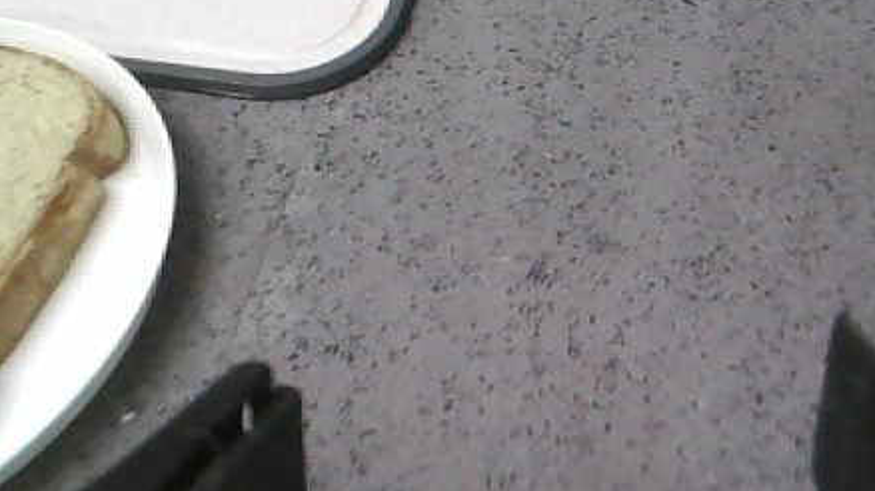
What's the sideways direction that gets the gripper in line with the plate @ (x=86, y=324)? Left.
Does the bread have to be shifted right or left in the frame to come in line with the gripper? Right.
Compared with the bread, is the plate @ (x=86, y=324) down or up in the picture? Down.
